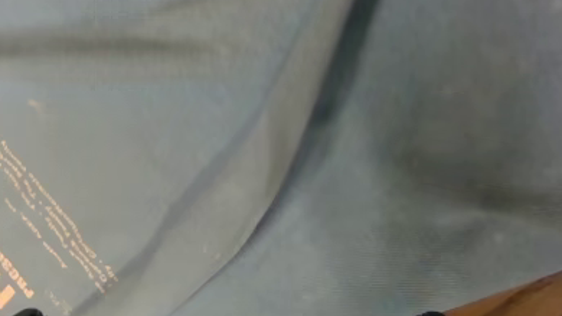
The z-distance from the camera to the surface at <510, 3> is 12 centimeters.
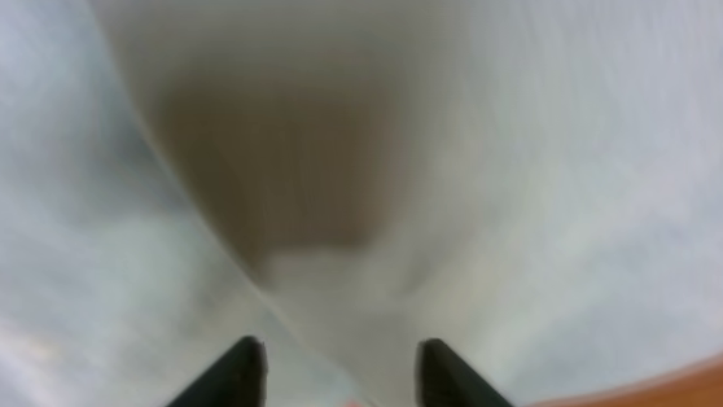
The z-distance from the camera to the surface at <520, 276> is 16 centimeters.
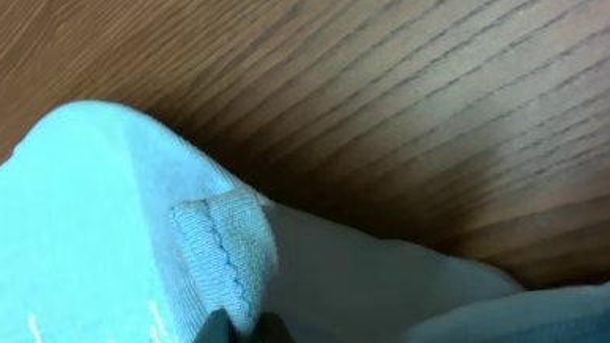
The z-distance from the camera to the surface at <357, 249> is 22 centimeters.
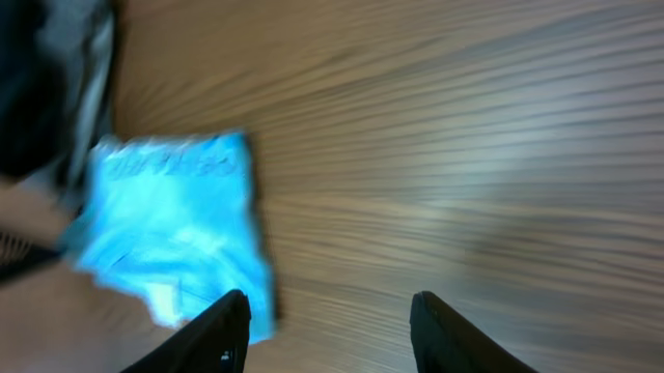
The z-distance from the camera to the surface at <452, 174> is 24 centimeters.
